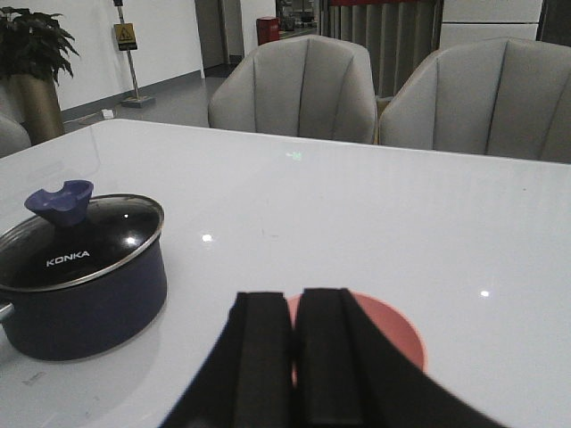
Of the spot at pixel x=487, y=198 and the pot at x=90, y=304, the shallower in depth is the pot at x=90, y=304.
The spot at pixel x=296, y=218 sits 64.7 cm from the camera.
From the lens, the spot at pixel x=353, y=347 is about 8.8 cm away.
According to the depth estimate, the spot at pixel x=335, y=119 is 119.1 cm from the camera.
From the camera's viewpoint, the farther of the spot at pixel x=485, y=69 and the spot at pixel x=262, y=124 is the spot at pixel x=262, y=124.
